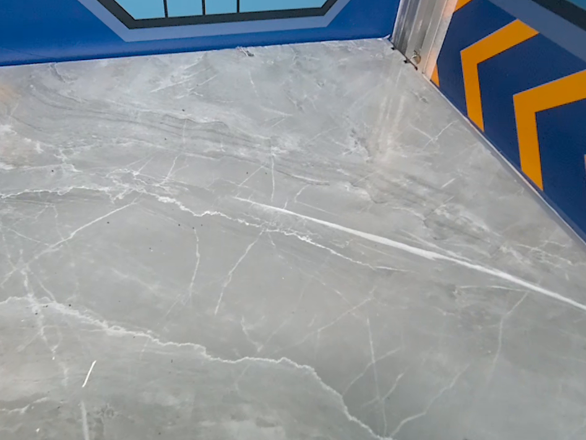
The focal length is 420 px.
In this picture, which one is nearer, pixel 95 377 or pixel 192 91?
pixel 95 377

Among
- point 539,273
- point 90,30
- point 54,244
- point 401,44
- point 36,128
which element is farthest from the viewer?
point 401,44

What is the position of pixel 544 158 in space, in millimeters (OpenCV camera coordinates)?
(207, -47, 374)

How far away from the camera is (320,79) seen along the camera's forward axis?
14.96 inches

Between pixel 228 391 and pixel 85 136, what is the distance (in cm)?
21.0

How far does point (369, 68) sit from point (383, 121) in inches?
3.34

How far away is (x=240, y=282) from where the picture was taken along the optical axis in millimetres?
221

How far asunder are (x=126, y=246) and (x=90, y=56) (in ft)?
0.901

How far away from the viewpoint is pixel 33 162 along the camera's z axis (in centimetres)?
26.8

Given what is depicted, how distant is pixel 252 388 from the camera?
0.182 meters

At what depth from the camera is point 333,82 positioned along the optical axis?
380mm

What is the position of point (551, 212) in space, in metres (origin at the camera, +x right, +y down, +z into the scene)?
(0.162, -0.004, 0.285)

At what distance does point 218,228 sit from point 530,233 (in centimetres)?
18.9

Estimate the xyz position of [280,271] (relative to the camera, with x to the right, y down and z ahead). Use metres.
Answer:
(-0.009, 0.027, 0.228)

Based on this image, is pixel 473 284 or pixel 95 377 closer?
pixel 95 377

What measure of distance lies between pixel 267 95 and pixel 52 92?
178 millimetres

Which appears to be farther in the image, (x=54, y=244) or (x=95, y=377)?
(x=54, y=244)

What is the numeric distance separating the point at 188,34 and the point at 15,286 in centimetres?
31.1

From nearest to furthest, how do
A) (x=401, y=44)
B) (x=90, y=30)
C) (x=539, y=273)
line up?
(x=539, y=273) < (x=90, y=30) < (x=401, y=44)

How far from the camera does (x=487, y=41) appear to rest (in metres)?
0.422

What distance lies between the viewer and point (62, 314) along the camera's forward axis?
0.640ft

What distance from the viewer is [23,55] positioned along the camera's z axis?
38.9 centimetres

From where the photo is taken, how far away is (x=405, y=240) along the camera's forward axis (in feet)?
0.834
